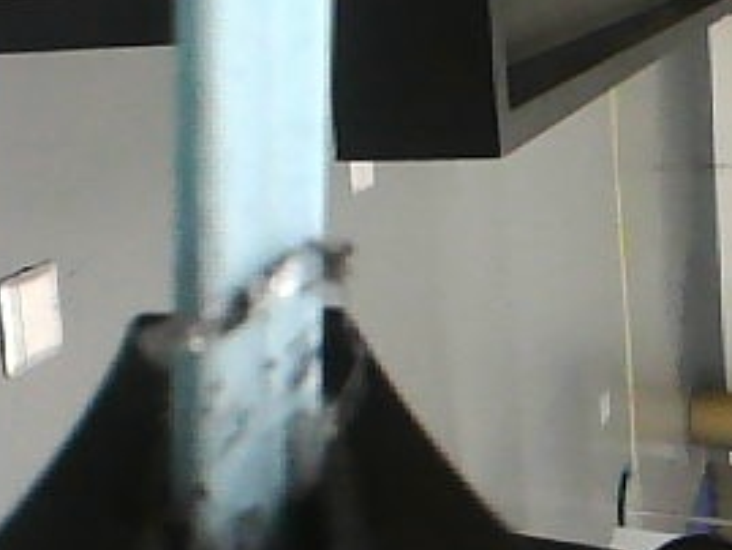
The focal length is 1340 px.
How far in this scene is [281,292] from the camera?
98 millimetres

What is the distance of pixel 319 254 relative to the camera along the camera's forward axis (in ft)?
0.34

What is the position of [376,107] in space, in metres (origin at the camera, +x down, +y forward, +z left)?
(-0.094, 0.765, -0.007)

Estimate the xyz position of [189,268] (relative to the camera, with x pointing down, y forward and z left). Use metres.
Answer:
(0.000, 0.096, 0.012)

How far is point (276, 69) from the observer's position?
0.10 m

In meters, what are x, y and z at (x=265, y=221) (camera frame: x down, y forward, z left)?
(-0.004, 0.098, 0.007)

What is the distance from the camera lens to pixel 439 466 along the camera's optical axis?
0.10m

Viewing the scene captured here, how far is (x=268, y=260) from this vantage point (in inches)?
3.86

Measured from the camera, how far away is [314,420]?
99mm

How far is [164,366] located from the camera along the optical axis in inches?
4.10

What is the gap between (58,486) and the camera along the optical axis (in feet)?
0.29

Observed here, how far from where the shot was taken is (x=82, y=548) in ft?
0.27
